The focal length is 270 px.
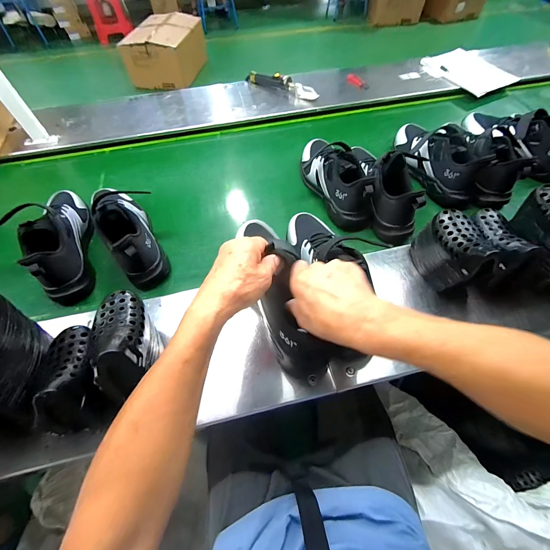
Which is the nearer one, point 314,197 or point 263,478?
point 263,478

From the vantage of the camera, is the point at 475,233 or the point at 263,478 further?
the point at 263,478

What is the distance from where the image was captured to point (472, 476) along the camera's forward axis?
2.055ft

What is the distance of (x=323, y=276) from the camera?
0.30 metres

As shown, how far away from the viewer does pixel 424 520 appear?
0.58 metres

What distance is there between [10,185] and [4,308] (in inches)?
31.24

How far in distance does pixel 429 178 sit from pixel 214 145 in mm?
599

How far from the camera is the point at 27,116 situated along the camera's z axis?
0.74 m

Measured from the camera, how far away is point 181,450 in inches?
9.82

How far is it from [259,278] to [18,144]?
3.465ft

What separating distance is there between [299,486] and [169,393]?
367 mm

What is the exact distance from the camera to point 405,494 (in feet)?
1.50

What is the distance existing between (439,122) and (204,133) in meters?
0.73

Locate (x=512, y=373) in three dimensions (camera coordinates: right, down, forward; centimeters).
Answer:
(18.0, 7.5, 20.6)

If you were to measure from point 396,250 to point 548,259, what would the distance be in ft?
0.75

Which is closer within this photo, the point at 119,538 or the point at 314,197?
the point at 119,538

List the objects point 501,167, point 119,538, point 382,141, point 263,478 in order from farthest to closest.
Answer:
point 382,141, point 501,167, point 263,478, point 119,538

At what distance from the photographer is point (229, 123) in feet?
2.90

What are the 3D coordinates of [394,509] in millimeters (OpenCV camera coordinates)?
(187, 367, 426)

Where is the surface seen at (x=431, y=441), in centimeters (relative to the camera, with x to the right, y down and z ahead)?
(38.4, 40.7, 66.5)

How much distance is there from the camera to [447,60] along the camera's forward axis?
1.00 meters

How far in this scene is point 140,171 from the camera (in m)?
0.75

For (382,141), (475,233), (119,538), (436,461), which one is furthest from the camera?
(382,141)
